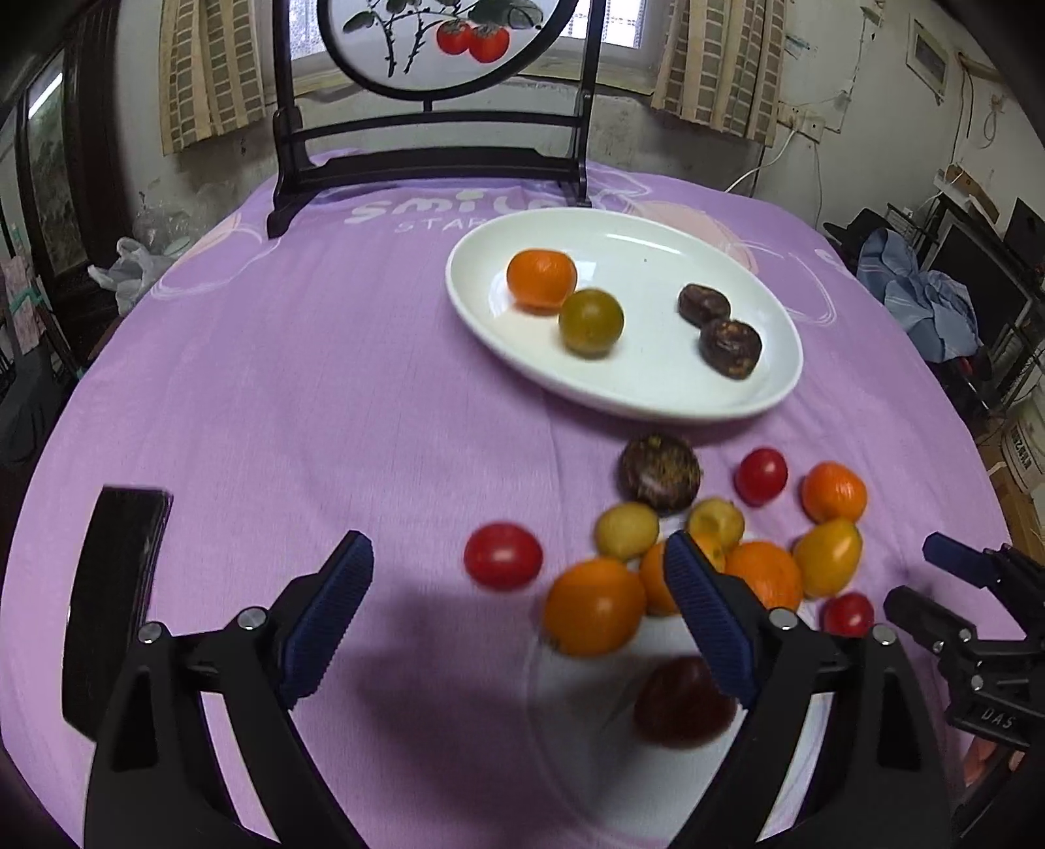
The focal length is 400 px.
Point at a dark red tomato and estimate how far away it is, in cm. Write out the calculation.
Location: (502, 552)
Edges: (464, 556), (542, 556)
Size in pixels = 542 - 464 = 78 px
Real size ≈ 3.0 cm
Depth = focal length · real size / size in pixels = 400 · 3.0 / 78 = 15.4 cm
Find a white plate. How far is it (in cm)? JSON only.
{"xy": [654, 373], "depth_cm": 23.0}
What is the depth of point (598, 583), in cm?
12.9
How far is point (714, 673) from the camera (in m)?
0.072
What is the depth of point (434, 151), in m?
0.367
